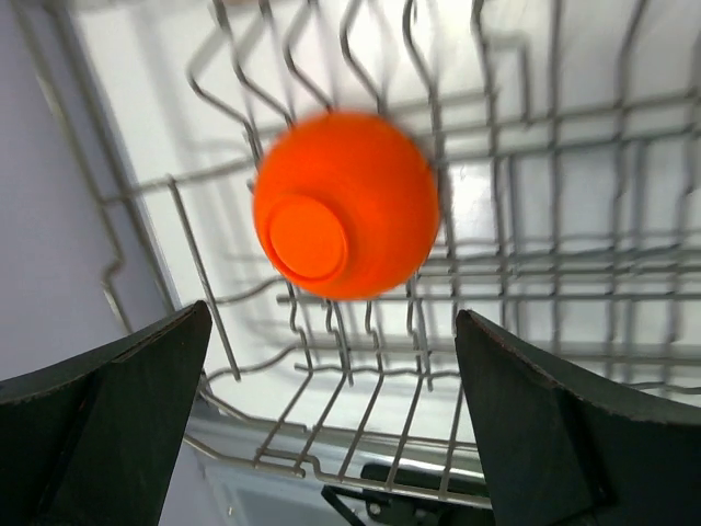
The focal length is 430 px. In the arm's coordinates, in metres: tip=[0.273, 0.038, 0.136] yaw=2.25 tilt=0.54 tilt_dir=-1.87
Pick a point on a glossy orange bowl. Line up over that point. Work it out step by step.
Glossy orange bowl: at (346, 208)
Going straight down, the gripper lands at: (385, 243)
Error right in the image: about -0.018 m
Error up in the image: about 0.017 m
Image right, in the arm's axes = (cos(yaw), sin(yaw)) = (cos(2.25), sin(2.25)) = (-0.628, 0.778)
Image up, in the arm's axes = (-sin(yaw), cos(yaw)) = (-0.778, -0.628)
Move = error right * image right + error up * image up = -0.018 * (-0.628, 0.778) + 0.017 * (-0.778, -0.628) = (-0.002, -0.025) m
New position = tip + move = (0.273, 0.038) + (-0.002, -0.025) = (0.271, 0.013) m
Distance to move = sqrt((-0.002)^2 + (-0.025)^2) = 0.025 m
Lined up already (within 0.02 m)? 0.025 >= 0.02, so no
